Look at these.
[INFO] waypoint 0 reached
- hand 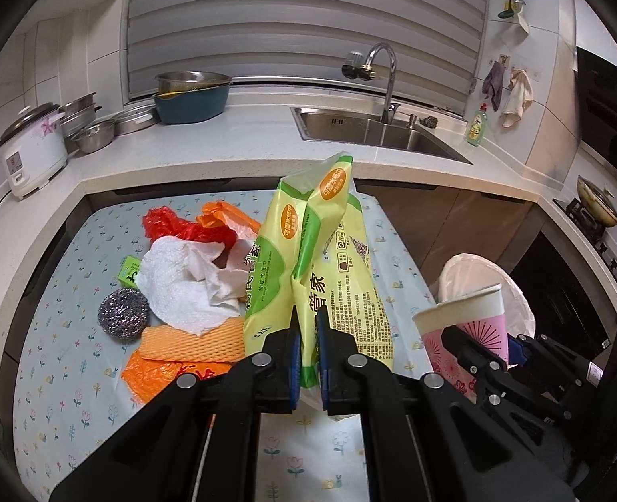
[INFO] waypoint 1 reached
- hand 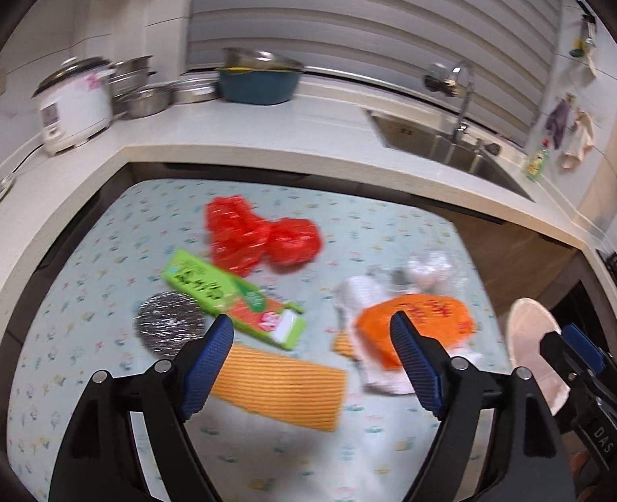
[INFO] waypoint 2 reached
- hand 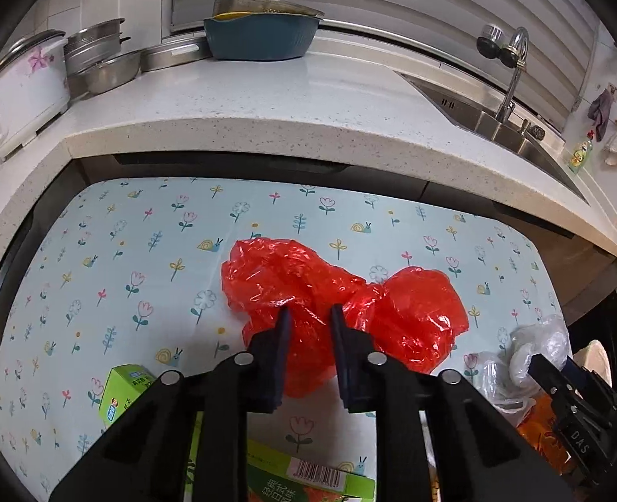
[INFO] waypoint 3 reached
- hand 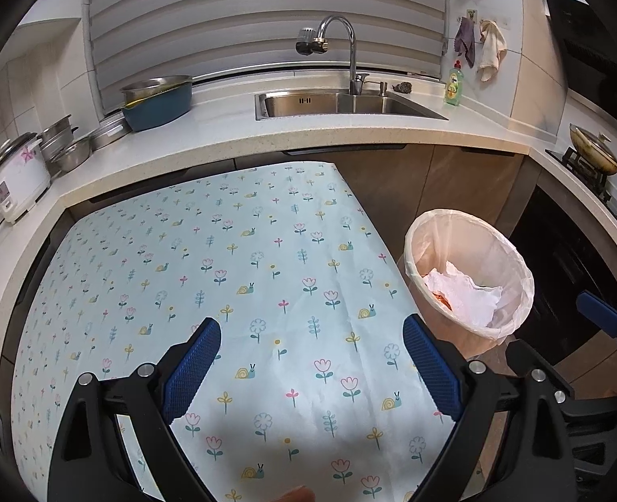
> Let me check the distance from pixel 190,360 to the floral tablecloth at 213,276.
220 millimetres.
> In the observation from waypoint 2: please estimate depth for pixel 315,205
235 millimetres.
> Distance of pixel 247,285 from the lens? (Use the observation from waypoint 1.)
258 millimetres.
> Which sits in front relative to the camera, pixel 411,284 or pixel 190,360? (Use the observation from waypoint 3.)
Pixel 190,360.
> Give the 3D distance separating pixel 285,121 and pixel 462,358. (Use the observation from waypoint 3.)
555 millimetres.
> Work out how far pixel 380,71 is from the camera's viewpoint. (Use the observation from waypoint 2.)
469 millimetres.
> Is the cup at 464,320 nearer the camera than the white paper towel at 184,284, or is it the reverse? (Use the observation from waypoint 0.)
The cup.
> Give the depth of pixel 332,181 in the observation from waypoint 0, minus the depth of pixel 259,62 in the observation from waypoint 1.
-381 millimetres.
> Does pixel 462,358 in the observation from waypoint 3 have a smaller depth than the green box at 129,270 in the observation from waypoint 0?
Yes.
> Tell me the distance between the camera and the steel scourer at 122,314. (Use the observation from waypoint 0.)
218 millimetres.
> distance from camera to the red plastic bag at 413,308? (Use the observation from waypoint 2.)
119 millimetres.
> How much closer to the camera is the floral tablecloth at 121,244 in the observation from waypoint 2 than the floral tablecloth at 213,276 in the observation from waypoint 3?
103 millimetres.
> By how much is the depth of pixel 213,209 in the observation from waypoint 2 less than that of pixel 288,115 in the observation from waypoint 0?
523 millimetres.
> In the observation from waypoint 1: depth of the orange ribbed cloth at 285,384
187 millimetres.
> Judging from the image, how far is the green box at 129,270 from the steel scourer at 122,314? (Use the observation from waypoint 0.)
90 millimetres.
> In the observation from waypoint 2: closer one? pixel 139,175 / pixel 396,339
Pixel 396,339.
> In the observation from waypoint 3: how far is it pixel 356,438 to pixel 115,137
1019 millimetres.
